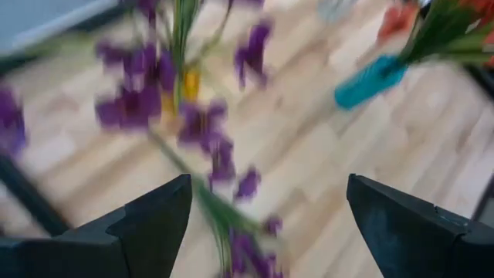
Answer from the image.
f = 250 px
gripper has to go left to reach the loose sprig near (231, 231)?
Yep
What is the projected distance from the fingertips to the loose sprig near (231, 231) along the approach direction?
The approach depth from the fingertips to the loose sprig near (231, 231) is about 213 mm.
Estimate the vertical offset, in the end effector's frame, from the end-effector axis to the loose sprig near (231, 231).
Seen from the wrist camera, the loose sprig near (231, 231) sits off the gripper axis vertically, at 202 mm down.
